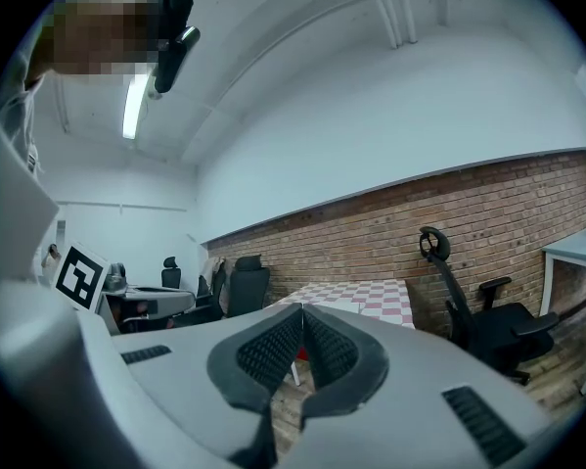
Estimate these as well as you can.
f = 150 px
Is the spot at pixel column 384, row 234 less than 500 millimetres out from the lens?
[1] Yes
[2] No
[2] No
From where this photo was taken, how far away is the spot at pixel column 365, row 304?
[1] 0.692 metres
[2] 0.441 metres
[1] 0.692 metres
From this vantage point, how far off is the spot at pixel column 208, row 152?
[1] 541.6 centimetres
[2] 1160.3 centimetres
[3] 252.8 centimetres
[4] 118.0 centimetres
[3] 252.8 centimetres
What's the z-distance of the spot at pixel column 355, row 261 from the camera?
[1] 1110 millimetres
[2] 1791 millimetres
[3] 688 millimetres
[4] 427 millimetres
[1] 1110 millimetres
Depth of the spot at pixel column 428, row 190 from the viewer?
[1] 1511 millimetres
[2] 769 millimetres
[2] 769 millimetres
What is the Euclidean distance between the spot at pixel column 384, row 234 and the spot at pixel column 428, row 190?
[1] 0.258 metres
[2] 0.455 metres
[2] 0.455 metres
